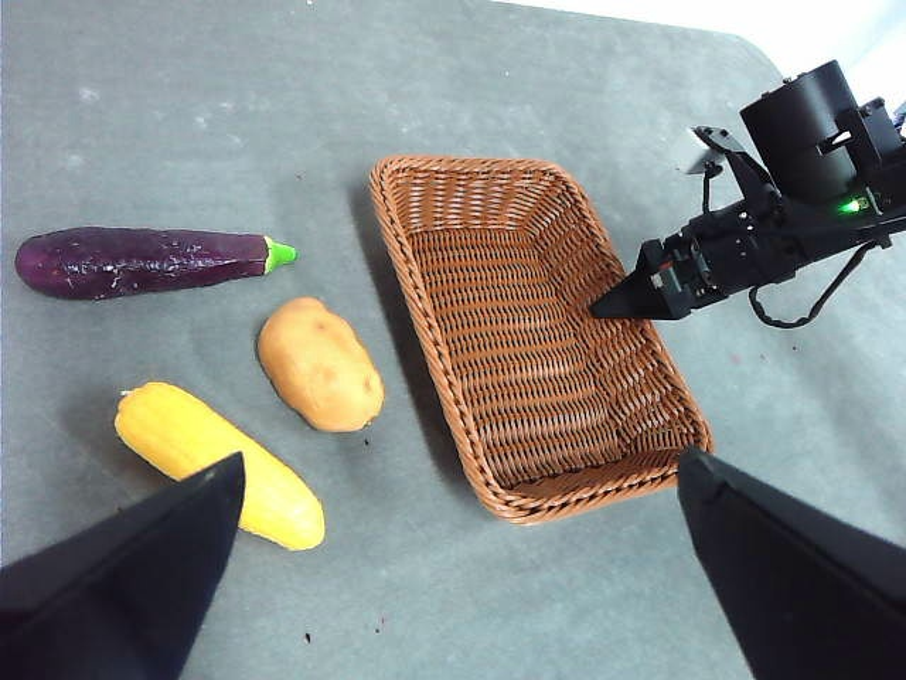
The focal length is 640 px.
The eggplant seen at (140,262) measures 0.040 m across.
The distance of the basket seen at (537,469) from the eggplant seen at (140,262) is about 0.298 m.
